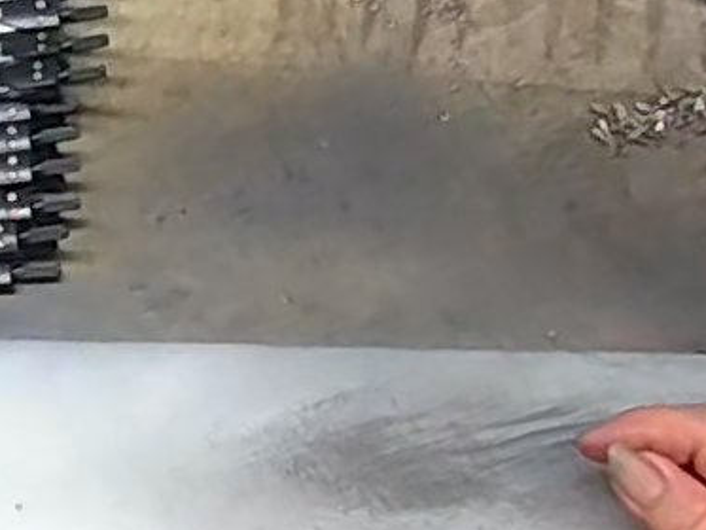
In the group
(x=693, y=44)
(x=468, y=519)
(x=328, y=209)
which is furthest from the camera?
(x=693, y=44)

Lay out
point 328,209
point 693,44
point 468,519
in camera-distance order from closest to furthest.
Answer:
1. point 468,519
2. point 328,209
3. point 693,44

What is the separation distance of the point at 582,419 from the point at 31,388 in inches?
7.91

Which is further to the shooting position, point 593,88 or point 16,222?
point 593,88

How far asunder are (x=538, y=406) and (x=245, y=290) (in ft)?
0.38

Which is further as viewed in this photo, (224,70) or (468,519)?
(224,70)

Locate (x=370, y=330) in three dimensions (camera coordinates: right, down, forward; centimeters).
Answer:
(0.6, 2.5, 42.7)

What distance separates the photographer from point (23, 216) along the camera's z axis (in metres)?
0.41

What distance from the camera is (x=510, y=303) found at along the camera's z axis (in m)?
0.44

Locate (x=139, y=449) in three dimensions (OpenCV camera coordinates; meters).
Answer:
(-0.076, 0.066, 0.386)

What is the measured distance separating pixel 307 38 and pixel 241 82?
0.04 m

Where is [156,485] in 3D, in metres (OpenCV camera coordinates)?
(-0.069, 0.078, 0.381)

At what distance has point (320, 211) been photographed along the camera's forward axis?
445 mm

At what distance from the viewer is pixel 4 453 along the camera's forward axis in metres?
0.38

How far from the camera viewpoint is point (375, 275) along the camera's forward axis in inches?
17.24

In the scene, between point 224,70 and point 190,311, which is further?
point 224,70

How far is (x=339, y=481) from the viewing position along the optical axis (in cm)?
39.2

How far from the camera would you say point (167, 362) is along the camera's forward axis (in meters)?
0.40

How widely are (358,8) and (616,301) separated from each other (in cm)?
16.1

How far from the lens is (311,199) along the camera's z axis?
44.7cm

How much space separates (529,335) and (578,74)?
0.12 m

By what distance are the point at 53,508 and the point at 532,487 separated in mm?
171

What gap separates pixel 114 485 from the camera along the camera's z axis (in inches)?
14.92
